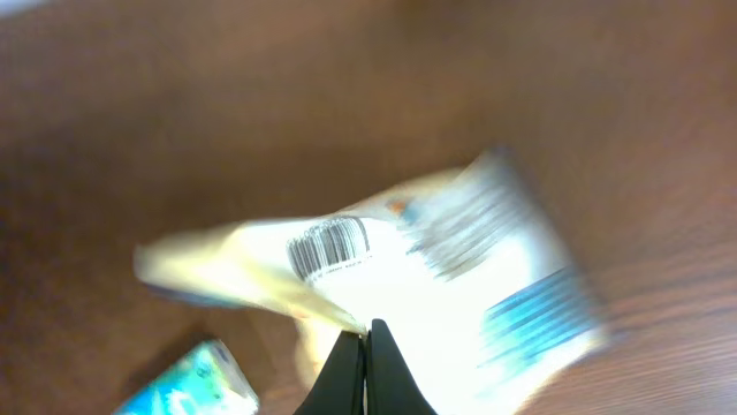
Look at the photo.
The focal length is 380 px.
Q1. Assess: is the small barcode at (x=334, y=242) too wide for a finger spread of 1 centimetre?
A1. yep

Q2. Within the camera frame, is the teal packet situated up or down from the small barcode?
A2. down

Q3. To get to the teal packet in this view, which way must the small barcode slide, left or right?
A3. left

